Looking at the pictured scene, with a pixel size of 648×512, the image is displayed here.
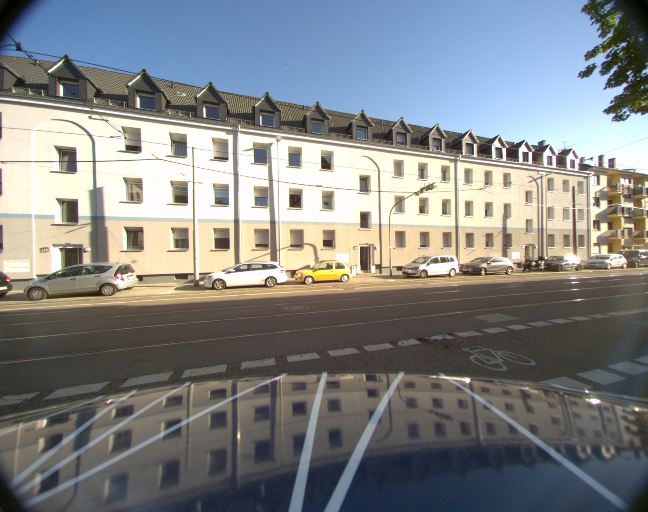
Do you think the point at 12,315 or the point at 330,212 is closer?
the point at 12,315

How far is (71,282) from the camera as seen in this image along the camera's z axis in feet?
34.4

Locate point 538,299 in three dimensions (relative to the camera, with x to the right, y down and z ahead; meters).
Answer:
(7.35, 1.41, 7.83)

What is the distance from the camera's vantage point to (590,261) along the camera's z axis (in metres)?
22.5

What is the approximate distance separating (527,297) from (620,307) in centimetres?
211

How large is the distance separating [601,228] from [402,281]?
106 feet

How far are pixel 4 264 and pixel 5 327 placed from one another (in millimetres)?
11096

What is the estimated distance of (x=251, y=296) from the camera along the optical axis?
1055cm

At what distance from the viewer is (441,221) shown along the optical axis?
20888 mm

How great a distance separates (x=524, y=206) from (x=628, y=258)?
466 inches

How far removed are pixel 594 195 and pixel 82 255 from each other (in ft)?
165

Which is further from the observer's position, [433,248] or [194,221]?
[433,248]

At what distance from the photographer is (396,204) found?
19.9m

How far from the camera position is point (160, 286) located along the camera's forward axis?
14.2m

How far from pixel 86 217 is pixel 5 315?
25.9 feet

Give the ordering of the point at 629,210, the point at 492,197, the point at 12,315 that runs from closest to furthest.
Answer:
1. the point at 12,315
2. the point at 492,197
3. the point at 629,210

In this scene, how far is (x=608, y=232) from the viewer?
28.1 m

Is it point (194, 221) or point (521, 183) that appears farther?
point (521, 183)

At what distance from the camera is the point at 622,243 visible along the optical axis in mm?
29640

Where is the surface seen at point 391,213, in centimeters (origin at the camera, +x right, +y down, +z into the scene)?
(567, -383, 1936)

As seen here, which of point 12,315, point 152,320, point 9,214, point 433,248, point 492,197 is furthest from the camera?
point 492,197

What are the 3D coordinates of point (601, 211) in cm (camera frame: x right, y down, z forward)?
(3394, -582, 2796)

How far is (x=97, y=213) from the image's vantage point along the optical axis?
13.6 m
